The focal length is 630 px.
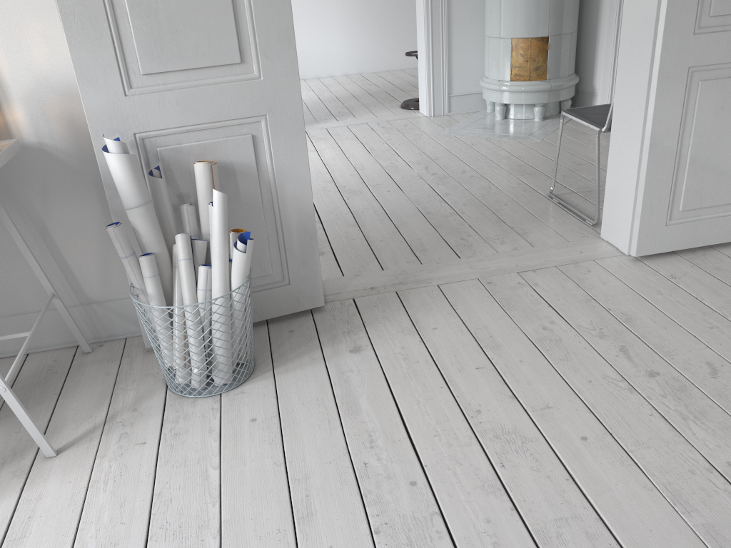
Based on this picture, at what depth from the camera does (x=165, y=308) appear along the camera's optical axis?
5.95 ft

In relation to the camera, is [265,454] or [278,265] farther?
[278,265]

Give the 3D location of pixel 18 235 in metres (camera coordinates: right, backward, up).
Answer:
(-1.14, -2.07, 0.12)

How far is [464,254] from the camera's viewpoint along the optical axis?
2.83m

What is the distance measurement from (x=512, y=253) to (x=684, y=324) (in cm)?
81

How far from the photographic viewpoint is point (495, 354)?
6.89 feet

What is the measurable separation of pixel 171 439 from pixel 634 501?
1.24 m

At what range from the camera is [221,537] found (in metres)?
1.49

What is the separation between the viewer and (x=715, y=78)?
237 centimetres

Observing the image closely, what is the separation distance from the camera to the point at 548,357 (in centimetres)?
206

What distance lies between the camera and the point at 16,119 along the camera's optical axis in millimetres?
1998

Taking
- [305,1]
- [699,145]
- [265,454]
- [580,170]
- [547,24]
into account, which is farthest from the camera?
[305,1]

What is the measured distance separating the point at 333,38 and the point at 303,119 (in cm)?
596

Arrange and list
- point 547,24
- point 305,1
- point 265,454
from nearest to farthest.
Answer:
point 265,454
point 547,24
point 305,1

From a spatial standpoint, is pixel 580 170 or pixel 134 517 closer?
pixel 134 517

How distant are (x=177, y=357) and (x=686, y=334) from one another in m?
1.66

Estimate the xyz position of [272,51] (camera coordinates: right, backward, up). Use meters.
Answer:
(-0.30, -2.01, 0.70)

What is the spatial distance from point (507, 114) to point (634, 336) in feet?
10.9

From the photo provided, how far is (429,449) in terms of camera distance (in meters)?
1.71

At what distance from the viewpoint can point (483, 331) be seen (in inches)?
88.0

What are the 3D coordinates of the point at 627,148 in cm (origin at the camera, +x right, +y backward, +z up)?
(107, -258, 50)

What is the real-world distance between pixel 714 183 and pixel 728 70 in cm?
44

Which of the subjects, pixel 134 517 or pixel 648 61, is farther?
pixel 648 61
